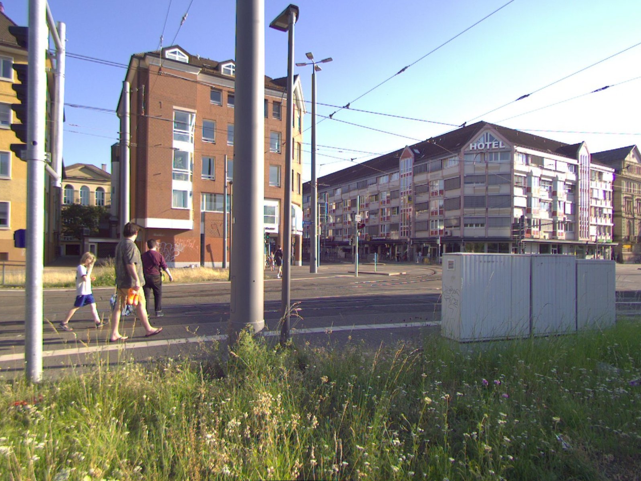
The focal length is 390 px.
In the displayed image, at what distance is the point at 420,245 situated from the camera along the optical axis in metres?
67.6

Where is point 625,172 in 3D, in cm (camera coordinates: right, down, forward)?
(5700, -1219, 7754)

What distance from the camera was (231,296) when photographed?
14.3 ft

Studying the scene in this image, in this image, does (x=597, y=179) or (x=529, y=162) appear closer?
(x=529, y=162)

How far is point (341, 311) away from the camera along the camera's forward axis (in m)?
9.01

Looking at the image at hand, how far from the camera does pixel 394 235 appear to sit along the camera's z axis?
240ft

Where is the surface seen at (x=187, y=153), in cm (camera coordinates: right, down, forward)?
(-1155, -725, 3366)

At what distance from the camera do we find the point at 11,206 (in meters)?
26.3

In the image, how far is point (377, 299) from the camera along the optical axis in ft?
36.7

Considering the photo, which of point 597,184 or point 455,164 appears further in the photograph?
point 597,184

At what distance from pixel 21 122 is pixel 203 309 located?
5679 mm

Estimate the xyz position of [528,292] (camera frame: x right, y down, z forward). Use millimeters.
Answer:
(2809, 683, 5510)

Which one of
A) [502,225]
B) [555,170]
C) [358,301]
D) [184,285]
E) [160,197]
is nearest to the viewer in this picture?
[358,301]

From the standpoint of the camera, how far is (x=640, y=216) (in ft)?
269

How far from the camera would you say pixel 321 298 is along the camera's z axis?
1147cm

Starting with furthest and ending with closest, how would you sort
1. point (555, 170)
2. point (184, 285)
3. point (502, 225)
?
point (555, 170)
point (502, 225)
point (184, 285)

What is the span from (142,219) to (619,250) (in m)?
83.3

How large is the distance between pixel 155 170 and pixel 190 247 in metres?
6.99

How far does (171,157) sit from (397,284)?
28854 millimetres

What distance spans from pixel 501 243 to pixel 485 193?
12.0 m

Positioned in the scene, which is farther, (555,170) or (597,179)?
(597,179)

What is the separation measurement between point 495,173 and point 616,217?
35446 mm

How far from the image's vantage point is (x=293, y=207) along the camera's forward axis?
4094 cm
